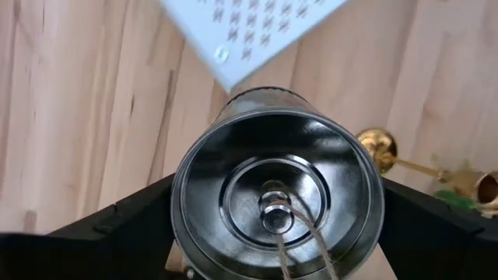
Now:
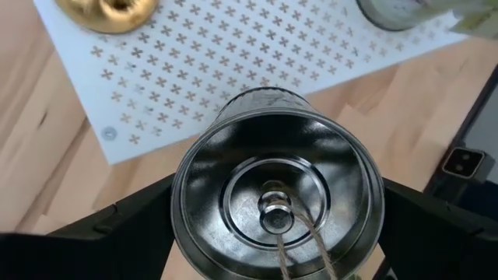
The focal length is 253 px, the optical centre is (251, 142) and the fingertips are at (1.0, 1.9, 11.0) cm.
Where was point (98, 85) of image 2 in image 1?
[199, 7]
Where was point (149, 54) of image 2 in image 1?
out of view
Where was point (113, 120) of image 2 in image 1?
[221, 41]
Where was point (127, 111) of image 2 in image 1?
[231, 28]
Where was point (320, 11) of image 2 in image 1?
out of view
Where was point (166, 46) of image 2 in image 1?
out of view
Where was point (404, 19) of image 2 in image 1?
out of view
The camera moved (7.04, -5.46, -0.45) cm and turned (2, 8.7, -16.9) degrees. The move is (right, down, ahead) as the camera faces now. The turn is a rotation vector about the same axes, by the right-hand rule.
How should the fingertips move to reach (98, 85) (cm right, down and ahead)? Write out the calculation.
Same point in image 1: (199, 7)
Lens distortion: small
Without the rotation = (199, 7) rotated by (-2, -8.7, 16.9) degrees = (201, -1)
Shift in x = 201 - 98 = 103 px
Pixels from centre = 201 - 251 = -50 px
Depth = (focal length × move right - pixels from centre × move ahead) / shift = (253 × 7.04 - (-50) × (-0.45)) / 103 = (1781.12 - 22.5) / 103 = 1758.62 / 103 = 17.1 cm
Right of the camera = (x - centre x) × depth / focal length = (98 - 251) × 17.1 / 253 = -10.3 cm
Down from the camera = (y - centre y) × depth / focal length = (85 - 142) × 17.1 / 253 = -3.9 cm
Offset = (right, down, depth) - fingertips = (-10.3, -3.9, 17.1) - (1.0, 1.9, 11.0) = (-11.3, -5.8, 6.1) cm
Between the fingers? no
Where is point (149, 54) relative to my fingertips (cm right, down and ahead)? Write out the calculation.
Same point in image 1: out of view, so can't triangulate
Depth ≈ 17.5 cm
Right of the camera = (x - centre x) × depth / focal length = (149 - 251) × 17.5 / 253 = -7.1 cm
Down from the camera = (y - centre y) × depth / focal length = (54 - 142) × 17.5 / 253 = -6.1 cm
Offset = (right, down, depth) - fingertips = (-7.1, -6.1, 17.5) - (1.0, 1.9, 11.0) = (-8.1, -8.0, 6.5) cm
Between the fingers? no
